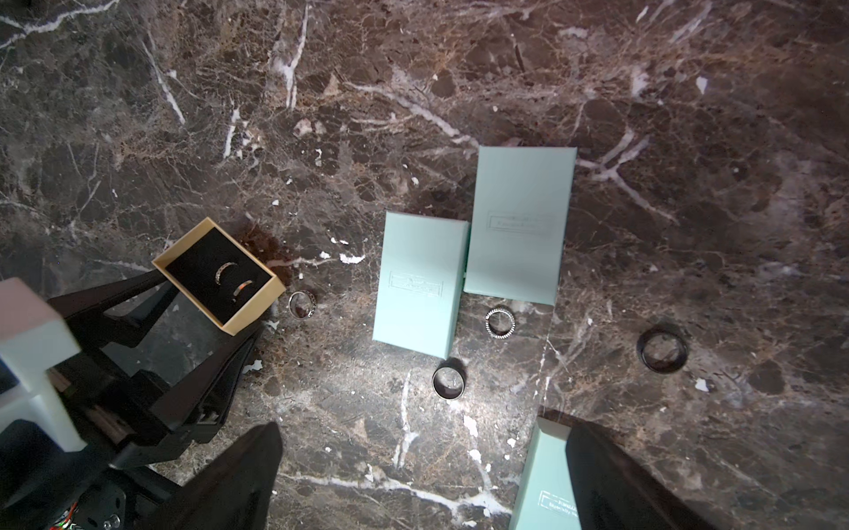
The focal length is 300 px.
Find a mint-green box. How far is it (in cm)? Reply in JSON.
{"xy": [523, 186], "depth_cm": 16.5}
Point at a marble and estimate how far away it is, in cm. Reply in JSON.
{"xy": [284, 118], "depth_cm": 23.6}
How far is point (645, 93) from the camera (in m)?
0.171
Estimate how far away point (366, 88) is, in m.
0.216
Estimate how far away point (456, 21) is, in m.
0.197
